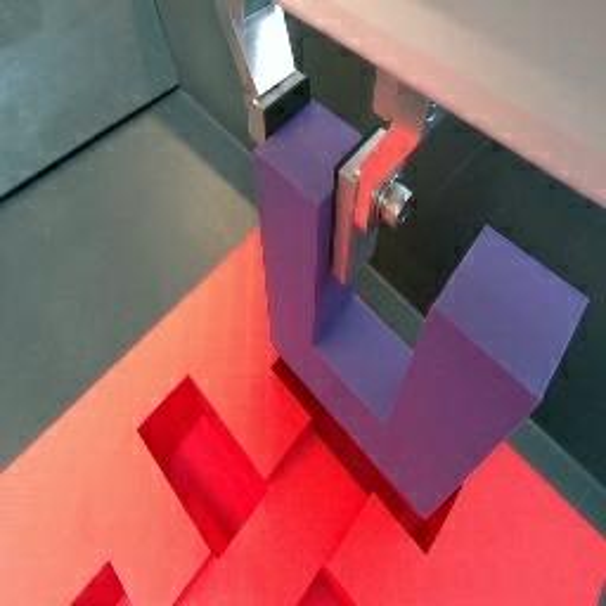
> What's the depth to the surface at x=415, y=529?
approx. 213 mm
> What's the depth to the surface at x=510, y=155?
approx. 217 mm
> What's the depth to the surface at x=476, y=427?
approx. 113 mm
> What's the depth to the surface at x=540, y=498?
approx. 181 mm
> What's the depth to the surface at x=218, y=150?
approx. 365 mm
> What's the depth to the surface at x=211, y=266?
approx. 304 mm
